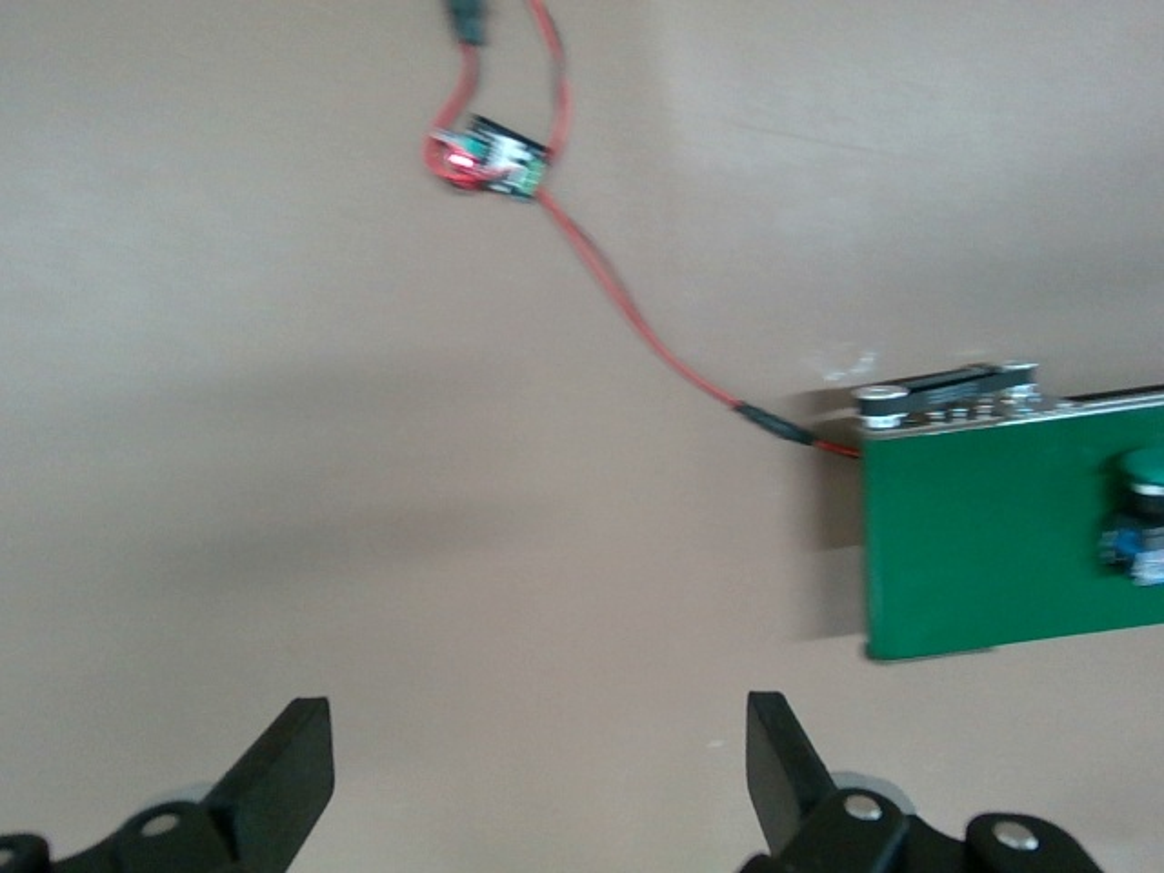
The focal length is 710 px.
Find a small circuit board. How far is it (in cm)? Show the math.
Pixel: (506, 162)
Edges: (442, 132), (540, 181)
Size in pixels = sqrt((540 - 442)**2 + (181 - 132)**2) = 110 px
Physical size ~ 6.5 cm
Depth = focal length * physical size / size in pixels = 710 * 6.5 / 110 = 42.0 cm
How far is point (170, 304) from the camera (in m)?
0.445
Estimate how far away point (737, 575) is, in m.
0.509
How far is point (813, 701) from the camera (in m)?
0.538
